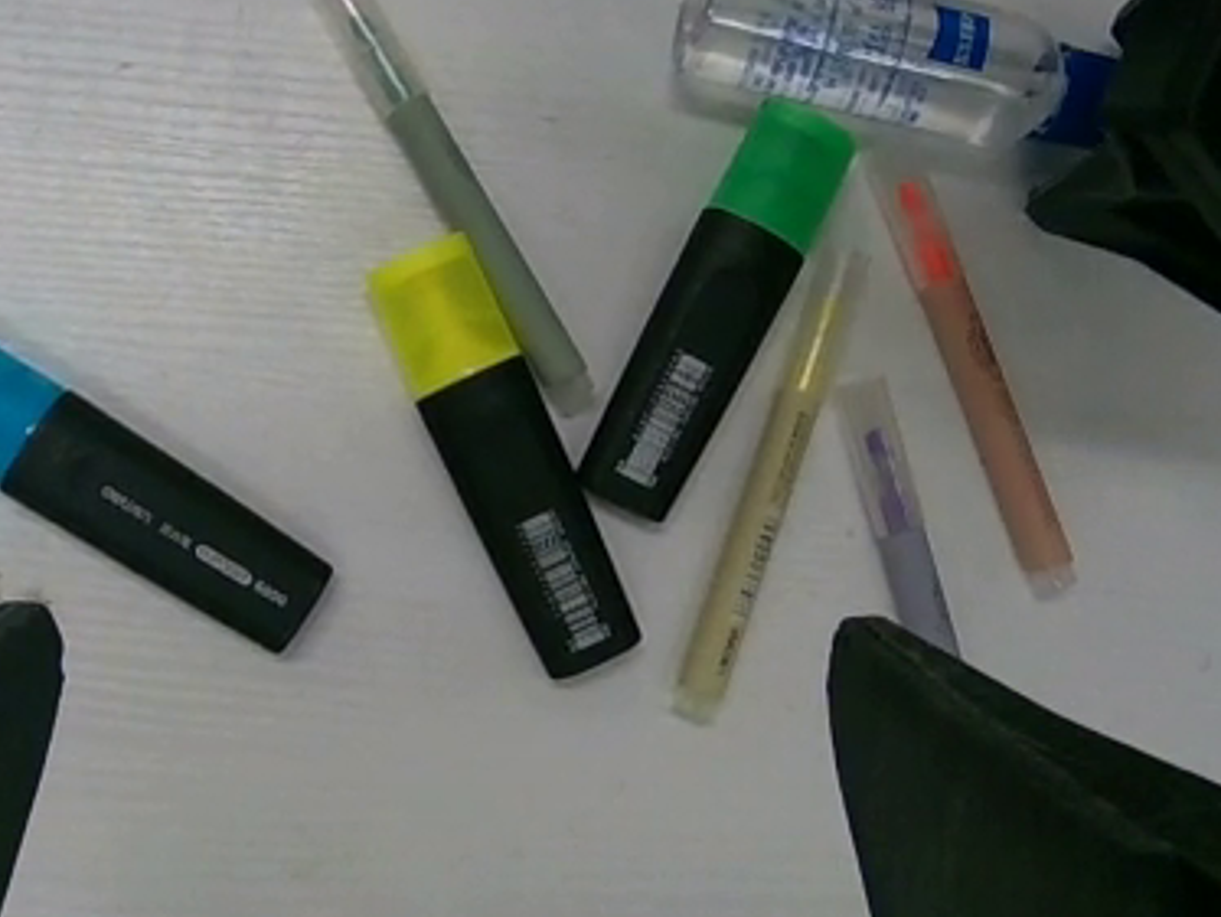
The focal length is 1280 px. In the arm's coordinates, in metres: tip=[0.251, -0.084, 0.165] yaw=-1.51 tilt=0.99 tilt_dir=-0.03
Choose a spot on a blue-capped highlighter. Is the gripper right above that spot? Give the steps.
Blue-capped highlighter: at (106, 494)
Spot straight below the gripper: (373, 626)
Offset right in the image ≈ -0.059 m
Offset up in the image ≈ 0.029 m
Image right, in the arm's axes = (cos(yaw), sin(yaw)) = (cos(-1.51), sin(-1.51)) = (0.061, -0.998)
Image up, in the arm's axes = (-sin(yaw), cos(yaw)) = (0.998, 0.061)
Move = offset right * image right + offset up * image up = -0.059 * (0.061, -0.998) + 0.029 * (0.998, 0.061) = (0.025, 0.061) m
Goal = tip + move = (0.251, -0.084) + (0.025, 0.061) = (0.276, -0.023) m
Length of the move = sqrt(0.025^2 + 0.061^2) = 0.066 m
Lined up (within 0.02 m)? 0.066 >= 0.02, so no
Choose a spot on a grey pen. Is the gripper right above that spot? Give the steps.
Grey pen: at (448, 177)
Spot straight below the gripper: (373, 626)
Offset right in the image ≈ 0.015 m
Offset up in the image ≈ 0.106 m
Image right, in the arm's axes = (cos(yaw), sin(yaw)) = (cos(-1.51), sin(-1.51)) = (0.061, -0.998)
Image up, in the arm's axes = (-sin(yaw), cos(yaw)) = (0.998, 0.061)
Move = offset right * image right + offset up * image up = 0.015 * (0.061, -0.998) + 0.106 * (0.998, 0.061) = (0.107, -0.009) m
Goal = tip + move = (0.251, -0.084) + (0.107, -0.009) = (0.358, -0.093) m
Length of the move = sqrt(0.107^2 + (-0.009)^2) = 0.107 m
Lined up (within 0.02 m)? 0.107 >= 0.02, so no
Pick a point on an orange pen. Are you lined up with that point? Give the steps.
Orange pen: at (981, 422)
Spot straight below the gripper: (373, 626)
Offset right in the image ≈ 0.149 m
Offset up in the image ≈ 0.051 m
Image right, in the arm's axes = (cos(yaw), sin(yaw)) = (cos(-1.51), sin(-1.51)) = (0.061, -0.998)
Image up, in the arm's axes = (-sin(yaw), cos(yaw)) = (0.998, 0.061)
Move = offset right * image right + offset up * image up = 0.149 * (0.061, -0.998) + 0.051 * (0.998, 0.061) = (0.060, -0.146) m
Goal = tip + move = (0.251, -0.084) + (0.060, -0.146) = (0.311, -0.230) m
Length of the move = sqrt(0.060^2 + (-0.146)^2) = 0.158 m
Lined up (within 0.02 m)? 0.158 >= 0.02, so no
